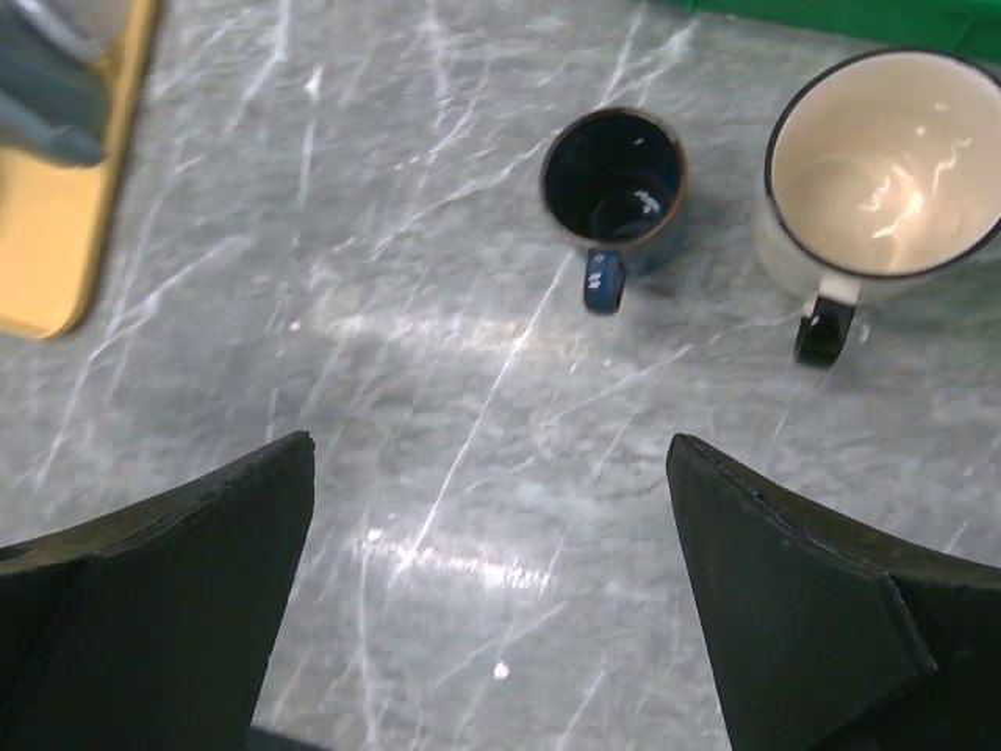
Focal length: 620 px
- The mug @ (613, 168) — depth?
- 30.7 cm
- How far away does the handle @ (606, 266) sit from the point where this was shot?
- 26.9 cm
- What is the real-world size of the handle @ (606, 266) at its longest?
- 2.7 cm
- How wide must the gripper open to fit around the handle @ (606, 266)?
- 1.7 cm
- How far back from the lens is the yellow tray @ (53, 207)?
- 46.2 cm
